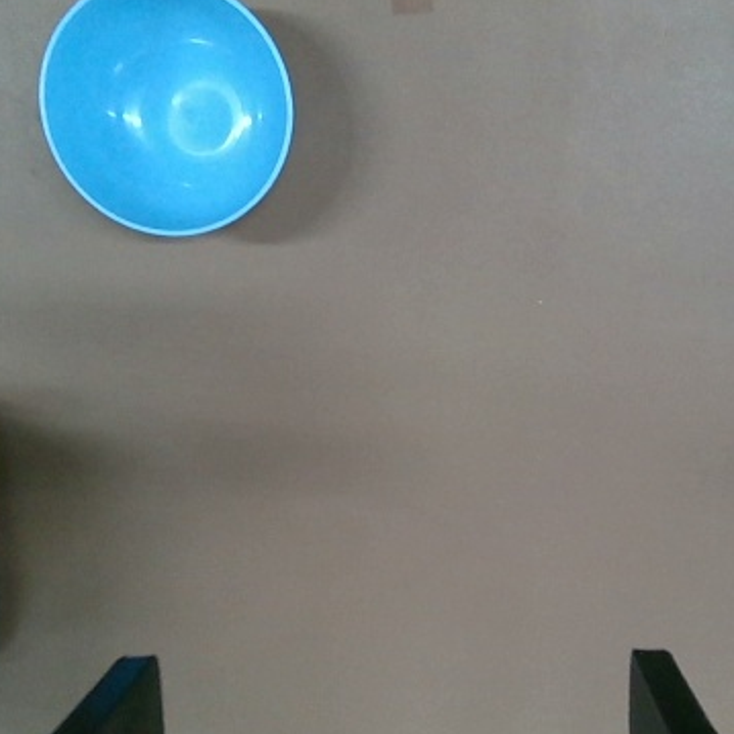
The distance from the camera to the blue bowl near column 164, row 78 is 47 cm.
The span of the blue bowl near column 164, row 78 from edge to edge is 14 cm.
